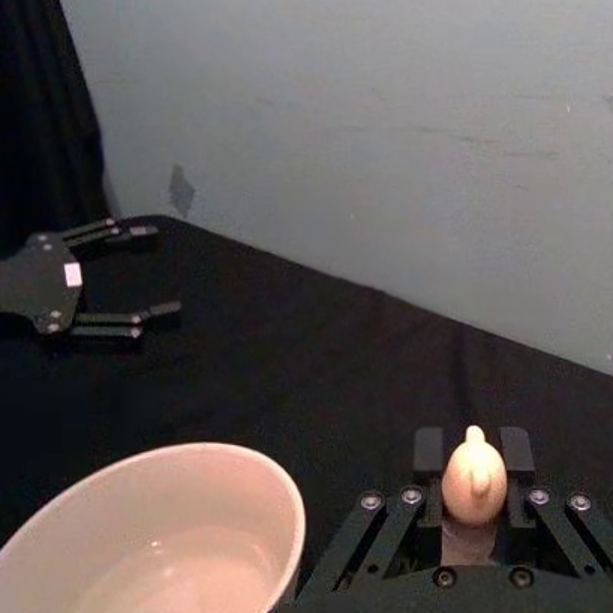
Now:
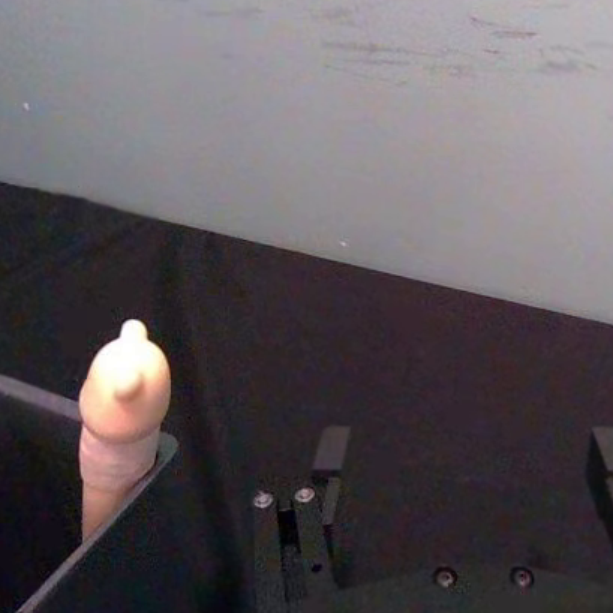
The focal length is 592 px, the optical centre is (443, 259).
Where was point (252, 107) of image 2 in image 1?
[540, 230]
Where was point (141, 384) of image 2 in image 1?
moved
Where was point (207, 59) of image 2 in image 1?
[506, 189]
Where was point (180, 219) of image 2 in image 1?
[460, 316]
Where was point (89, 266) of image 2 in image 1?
[394, 353]
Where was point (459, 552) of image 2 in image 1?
out of view
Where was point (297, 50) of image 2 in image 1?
[589, 187]
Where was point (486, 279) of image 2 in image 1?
out of view
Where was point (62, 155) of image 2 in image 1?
[371, 254]
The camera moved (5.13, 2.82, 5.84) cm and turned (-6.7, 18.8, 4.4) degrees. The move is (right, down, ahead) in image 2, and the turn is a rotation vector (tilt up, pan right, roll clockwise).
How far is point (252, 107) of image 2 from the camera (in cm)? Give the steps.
Same point in image 1: (540, 230)
Lens distortion: small
Corrected for the turn = (540, 230) rotated by (6.7, -18.8, -4.4) degrees = (339, 159)
Parallax in x = 339 - 252 = 87 px
Pixels from centre = 339 - 443 = -104 px
Depth = (focal length * move right - pixels from centre * move ahead) / parallax = (592 * 5.13 - (-104) * 5.84) / 87 = (3036.96 - (-607.36)) / 87 = 3644.32 / 87 = 41.9 cm
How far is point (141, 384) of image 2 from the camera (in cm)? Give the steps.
Same point in image 1: it moved, so can't triangulate
Depth: about 11.7 cm
